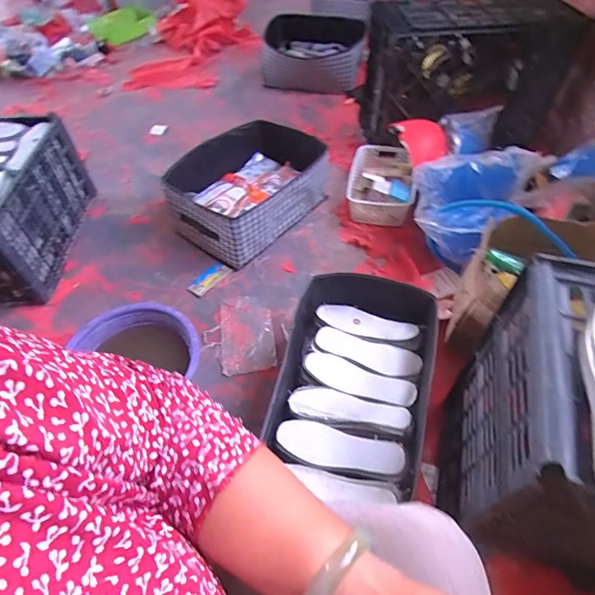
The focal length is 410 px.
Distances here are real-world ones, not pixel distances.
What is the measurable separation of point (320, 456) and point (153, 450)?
0.494 m

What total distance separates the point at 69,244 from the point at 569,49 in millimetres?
1749

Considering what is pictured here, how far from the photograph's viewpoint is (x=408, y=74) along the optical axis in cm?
119.0

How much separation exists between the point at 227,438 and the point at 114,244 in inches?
44.11

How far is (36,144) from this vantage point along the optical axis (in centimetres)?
121.5

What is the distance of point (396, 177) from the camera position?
1284 millimetres

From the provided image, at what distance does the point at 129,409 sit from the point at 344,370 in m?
0.618

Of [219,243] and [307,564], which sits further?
[219,243]

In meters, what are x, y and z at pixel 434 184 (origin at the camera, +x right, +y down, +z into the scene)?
(0.339, -0.279, 1.007)

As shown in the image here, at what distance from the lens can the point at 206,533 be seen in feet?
0.927

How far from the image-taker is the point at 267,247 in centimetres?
118.4

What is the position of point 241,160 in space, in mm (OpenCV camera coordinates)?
(-180, -440, 1308)

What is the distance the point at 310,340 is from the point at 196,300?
37.3 cm

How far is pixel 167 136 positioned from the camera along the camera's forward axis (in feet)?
5.521

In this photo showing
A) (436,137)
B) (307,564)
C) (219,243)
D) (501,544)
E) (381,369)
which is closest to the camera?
(307,564)

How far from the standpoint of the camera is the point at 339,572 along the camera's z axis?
0.249 meters

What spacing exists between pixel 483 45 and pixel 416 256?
96.6cm

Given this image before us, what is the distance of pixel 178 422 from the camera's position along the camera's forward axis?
0.998 ft

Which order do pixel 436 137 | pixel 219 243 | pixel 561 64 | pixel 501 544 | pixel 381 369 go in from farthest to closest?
pixel 561 64
pixel 436 137
pixel 219 243
pixel 381 369
pixel 501 544

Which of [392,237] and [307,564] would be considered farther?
[392,237]

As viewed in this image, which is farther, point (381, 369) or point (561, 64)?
point (561, 64)

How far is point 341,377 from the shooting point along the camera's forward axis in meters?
0.821

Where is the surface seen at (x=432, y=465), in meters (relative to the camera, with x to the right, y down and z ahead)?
(0.268, 0.334, 0.807)
